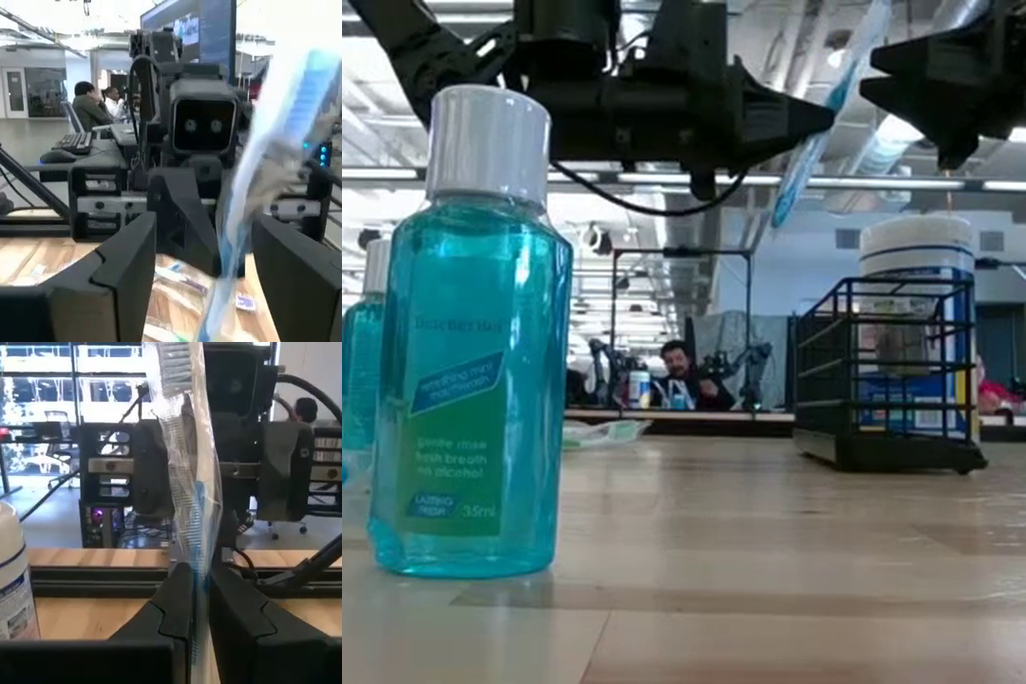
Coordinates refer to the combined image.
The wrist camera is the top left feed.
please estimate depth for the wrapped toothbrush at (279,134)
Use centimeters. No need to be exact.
It's roughly 9 centimeters from the lens.
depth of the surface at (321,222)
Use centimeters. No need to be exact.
22 centimeters.
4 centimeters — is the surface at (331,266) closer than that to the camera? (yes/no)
no
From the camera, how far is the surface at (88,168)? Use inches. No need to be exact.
The depth is 8 inches.
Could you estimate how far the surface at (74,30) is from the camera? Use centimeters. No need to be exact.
The surface at (74,30) sits about 501 centimeters away.
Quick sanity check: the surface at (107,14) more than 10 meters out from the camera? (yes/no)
no
